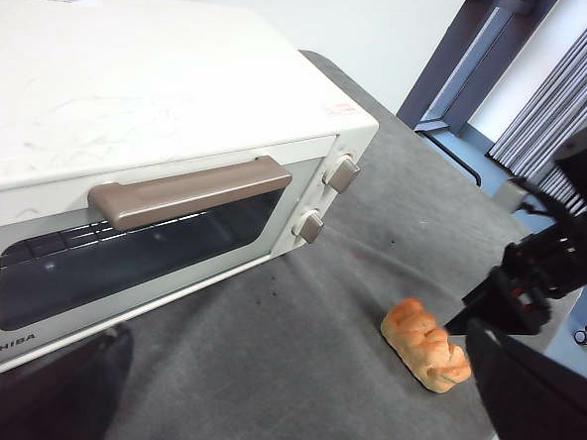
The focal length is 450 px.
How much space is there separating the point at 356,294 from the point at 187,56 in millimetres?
334

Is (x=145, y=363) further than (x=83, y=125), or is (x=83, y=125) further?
(x=145, y=363)

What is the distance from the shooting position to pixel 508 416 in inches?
3.83

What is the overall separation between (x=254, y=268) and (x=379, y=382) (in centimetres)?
18.2

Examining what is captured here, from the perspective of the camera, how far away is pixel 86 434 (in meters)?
0.099

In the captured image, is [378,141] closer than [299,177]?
No

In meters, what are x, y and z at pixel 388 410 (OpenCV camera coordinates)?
(0.095, 0.191, 0.448)

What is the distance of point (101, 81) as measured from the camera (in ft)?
0.933

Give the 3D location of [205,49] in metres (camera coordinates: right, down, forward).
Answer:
(-0.073, -0.142, 0.378)

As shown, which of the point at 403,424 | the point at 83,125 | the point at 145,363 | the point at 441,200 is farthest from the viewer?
the point at 441,200

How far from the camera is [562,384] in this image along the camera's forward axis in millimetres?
83

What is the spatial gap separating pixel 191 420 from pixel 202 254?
0.452ft

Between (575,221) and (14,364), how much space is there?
0.446 m

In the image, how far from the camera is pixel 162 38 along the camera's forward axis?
1.182ft

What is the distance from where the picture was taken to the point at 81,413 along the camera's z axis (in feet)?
0.319

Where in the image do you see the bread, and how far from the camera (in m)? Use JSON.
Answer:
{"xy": [425, 345], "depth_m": 0.474}

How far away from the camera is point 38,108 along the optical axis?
0.243 m

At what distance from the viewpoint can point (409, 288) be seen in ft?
1.973
